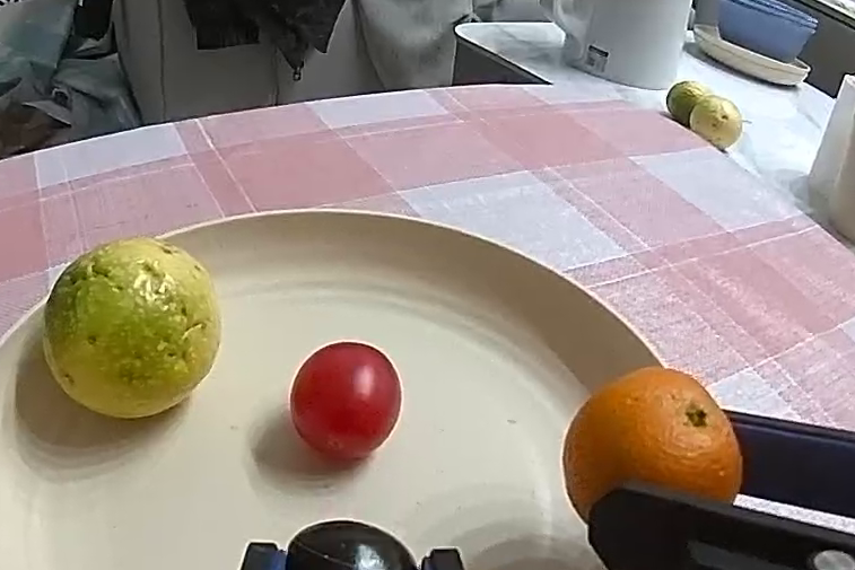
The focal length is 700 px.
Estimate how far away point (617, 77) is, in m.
0.688
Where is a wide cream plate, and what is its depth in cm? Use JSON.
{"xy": [11, 493], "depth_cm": 16.7}
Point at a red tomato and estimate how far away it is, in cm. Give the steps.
Pixel: (346, 400)
Opposite edges: (302, 443), (388, 357)
Size in pixels = √((388 − 302)² + (443 − 357)²) = 122 px
Real size ≈ 3.1 cm
Depth = focal length × real size / size in pixels = 700 × 3.1 / 122 = 17.8 cm
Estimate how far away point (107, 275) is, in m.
0.166
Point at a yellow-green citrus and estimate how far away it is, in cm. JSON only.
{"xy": [131, 327], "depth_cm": 16.4}
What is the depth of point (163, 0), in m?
0.863
